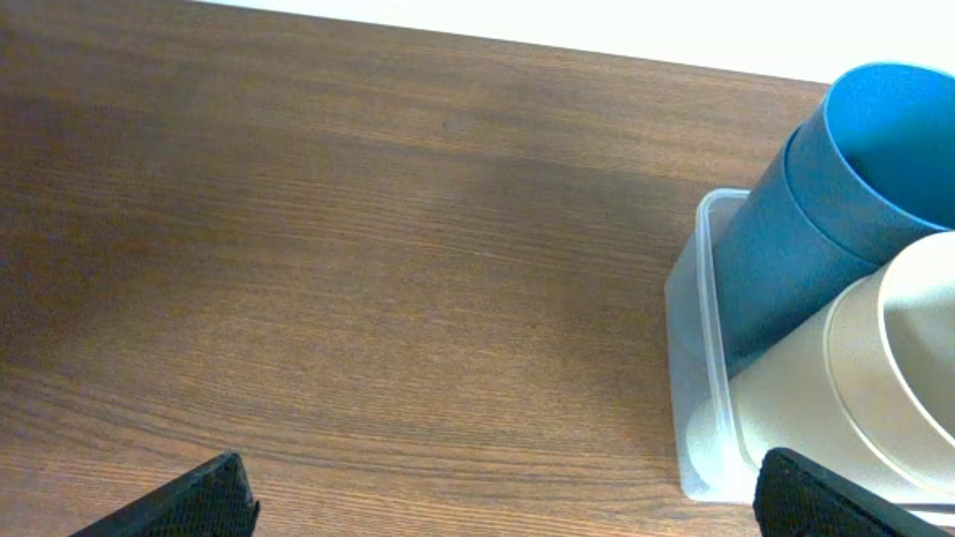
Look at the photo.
L/R of the blue cup at 907,159 w.r.t. gripper ... Right
fingers to the blue cup at 907,159 forward along the tool axis ... 196 millimetres
